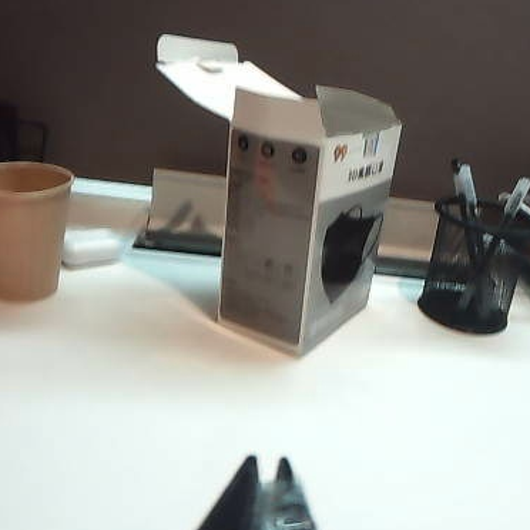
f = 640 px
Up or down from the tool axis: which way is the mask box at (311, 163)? down
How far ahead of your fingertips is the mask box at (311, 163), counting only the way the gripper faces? roughly 13.5 inches
